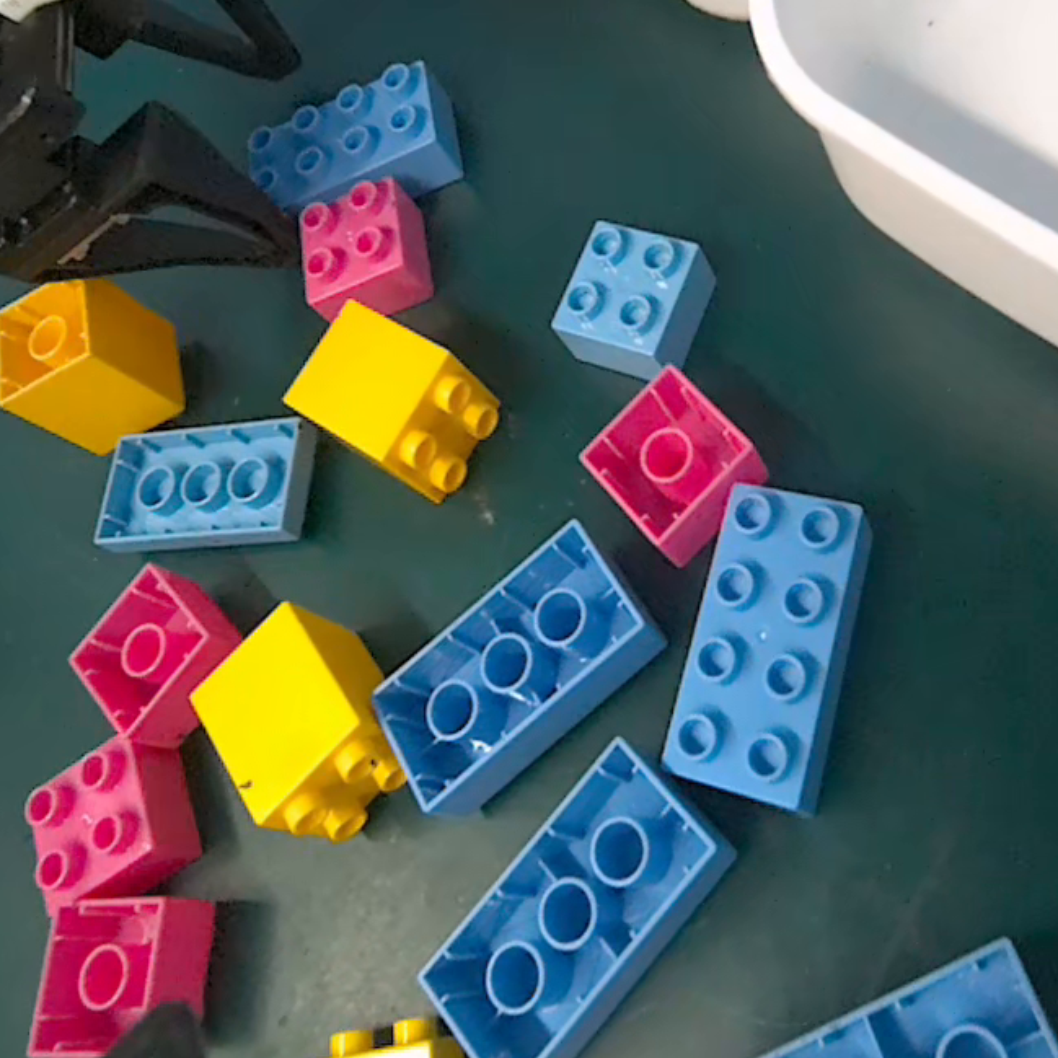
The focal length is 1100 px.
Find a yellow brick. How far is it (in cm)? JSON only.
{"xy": [392, 393], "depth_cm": 28.6}
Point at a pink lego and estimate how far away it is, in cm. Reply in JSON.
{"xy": [674, 454], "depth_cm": 27.1}
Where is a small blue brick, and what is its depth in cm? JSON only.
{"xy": [620, 868], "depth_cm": 23.7}
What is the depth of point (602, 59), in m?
0.35
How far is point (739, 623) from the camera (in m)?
0.24
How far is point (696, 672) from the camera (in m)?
0.24
